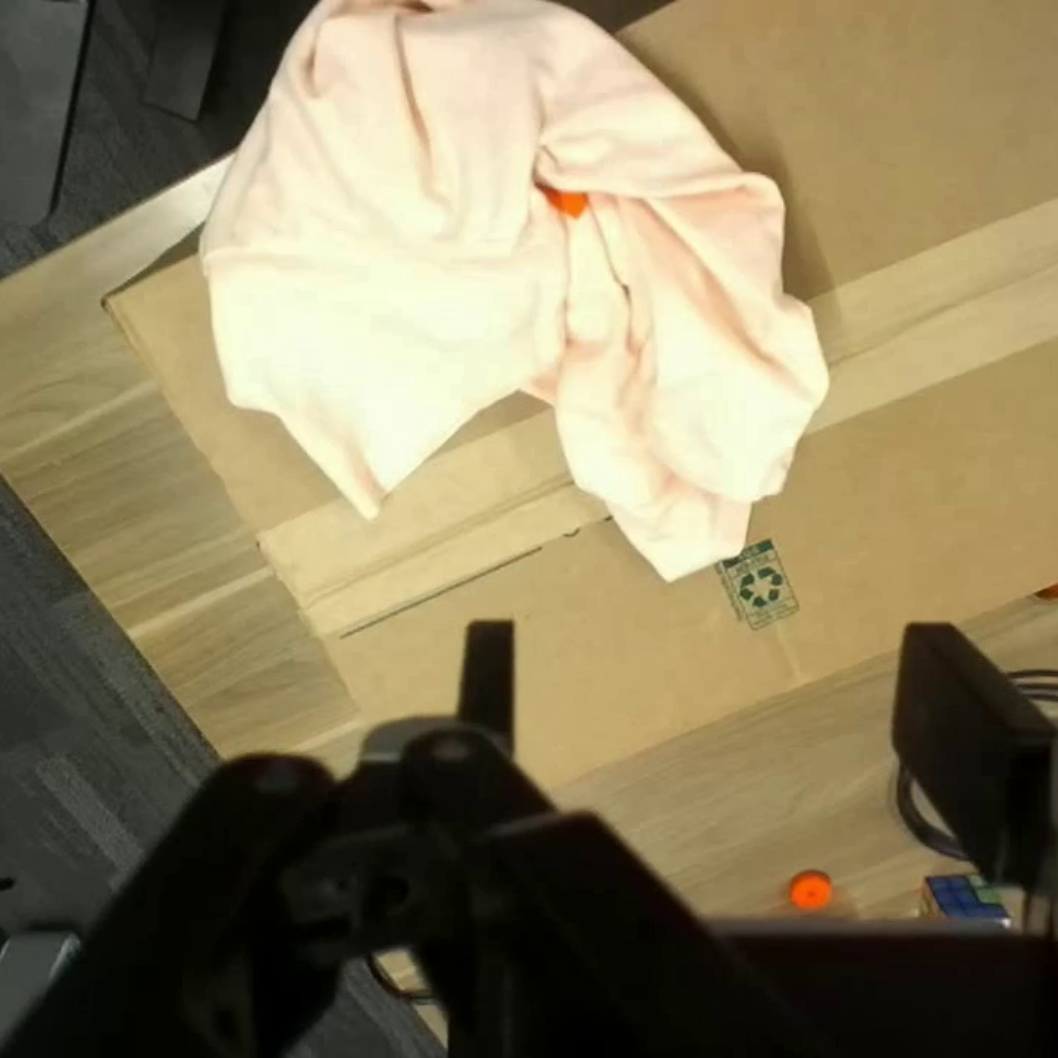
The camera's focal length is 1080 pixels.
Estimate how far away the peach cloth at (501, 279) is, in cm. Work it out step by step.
Actual span ≈ 28.6 cm
Endpoints: (238, 148), (806, 431)
Span in the image = √((806 − 238)² + (431 − 148)²) = 635 px
Distance from the camera = focal length × actual span / span in the image = 1080 × 28.6 / 635 = 48.6 cm
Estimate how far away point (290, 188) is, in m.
0.472
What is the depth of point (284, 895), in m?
0.104
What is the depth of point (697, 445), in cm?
49.0
